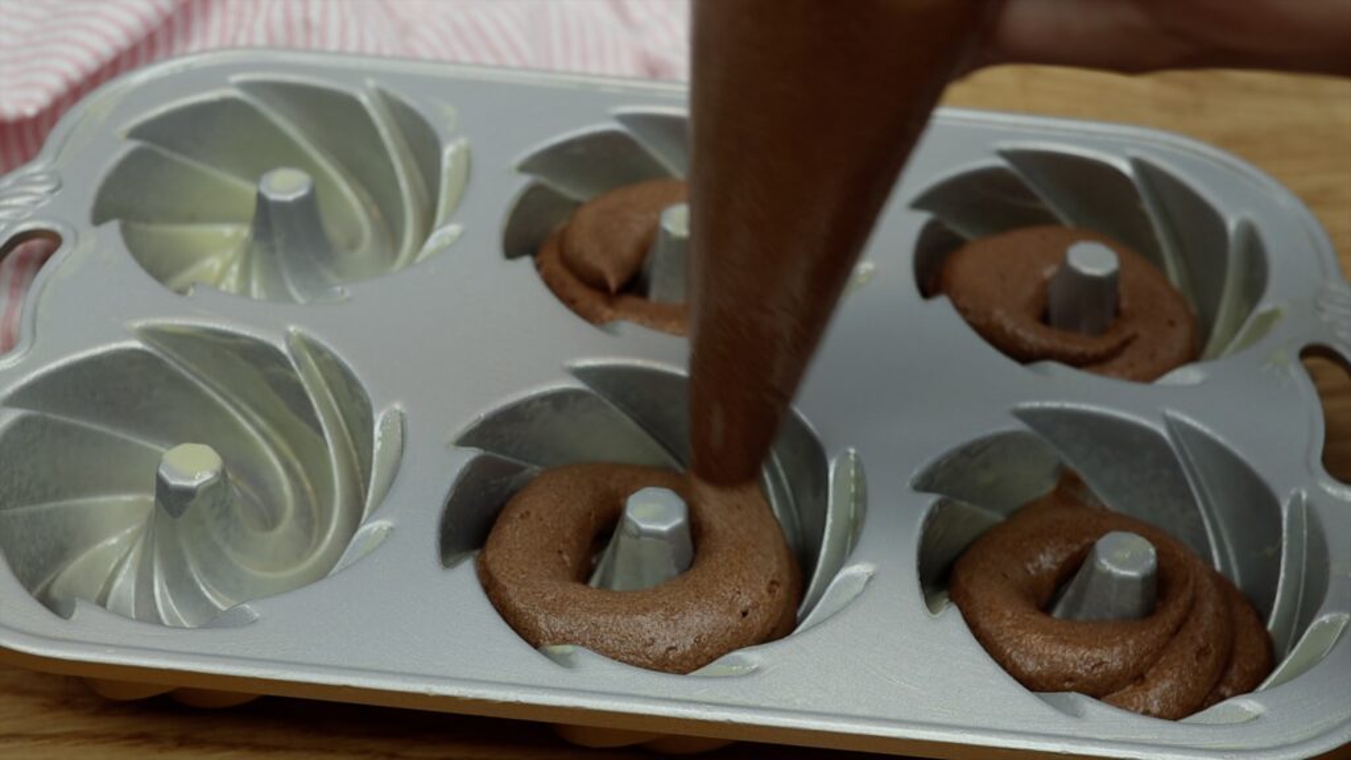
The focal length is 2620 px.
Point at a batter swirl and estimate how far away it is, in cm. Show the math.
Pixel: (1108, 653)
Edge pixels: (959, 561), (1268, 672)
Apparent size = √((1268 − 959)² + (672 − 561)²) = 328 px
Real size ≈ 7.7 cm
Depth = focal length × real size / apparent size = 2620 × 7.7 / 328 = 61.5 cm
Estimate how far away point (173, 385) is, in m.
0.670
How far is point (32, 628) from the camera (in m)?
0.583
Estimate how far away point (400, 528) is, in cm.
61.3
